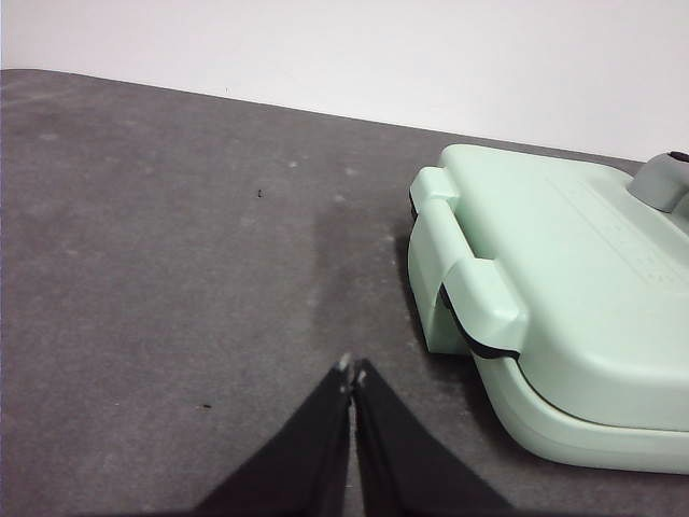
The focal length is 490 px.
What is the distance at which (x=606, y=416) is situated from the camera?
0.205 meters

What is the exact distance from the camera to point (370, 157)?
57.3cm

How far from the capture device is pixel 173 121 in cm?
55.9

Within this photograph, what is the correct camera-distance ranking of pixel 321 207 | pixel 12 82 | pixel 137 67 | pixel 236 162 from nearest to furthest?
pixel 321 207, pixel 236 162, pixel 12 82, pixel 137 67

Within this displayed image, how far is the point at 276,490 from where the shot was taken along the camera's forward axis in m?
0.071

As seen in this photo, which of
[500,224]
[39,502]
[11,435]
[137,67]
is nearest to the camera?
[39,502]

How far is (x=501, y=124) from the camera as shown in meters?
0.726

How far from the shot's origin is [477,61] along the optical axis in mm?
674

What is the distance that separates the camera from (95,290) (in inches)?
11.95

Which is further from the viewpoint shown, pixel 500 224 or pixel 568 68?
pixel 568 68

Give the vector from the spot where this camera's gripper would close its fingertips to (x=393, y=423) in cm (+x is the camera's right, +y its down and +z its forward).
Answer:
(0.6, 0.0, -3.6)

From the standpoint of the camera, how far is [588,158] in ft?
2.389

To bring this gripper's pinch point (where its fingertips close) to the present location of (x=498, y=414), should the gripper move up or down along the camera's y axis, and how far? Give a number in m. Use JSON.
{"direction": "down", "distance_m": 0.047}

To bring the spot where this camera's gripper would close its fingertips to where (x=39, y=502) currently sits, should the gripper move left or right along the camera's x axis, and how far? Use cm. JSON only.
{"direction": "left", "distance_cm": 12.7}

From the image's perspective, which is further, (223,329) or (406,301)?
(406,301)

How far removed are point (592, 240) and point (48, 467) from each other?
0.294 metres

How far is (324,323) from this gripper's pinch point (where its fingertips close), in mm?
194

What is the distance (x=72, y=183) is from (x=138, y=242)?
10.5 centimetres

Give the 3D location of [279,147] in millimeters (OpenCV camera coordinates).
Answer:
(-82, -127, 552)

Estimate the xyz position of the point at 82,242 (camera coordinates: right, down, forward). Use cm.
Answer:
(-18.7, -1.1, 34.0)

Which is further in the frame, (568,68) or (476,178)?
(568,68)

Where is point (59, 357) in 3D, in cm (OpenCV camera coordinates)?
(-15.3, 5.1, 25.7)

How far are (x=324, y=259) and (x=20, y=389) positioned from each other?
0.679 ft

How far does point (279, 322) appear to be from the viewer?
0.309 meters

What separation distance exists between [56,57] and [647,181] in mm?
677

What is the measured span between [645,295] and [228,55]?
0.577 metres
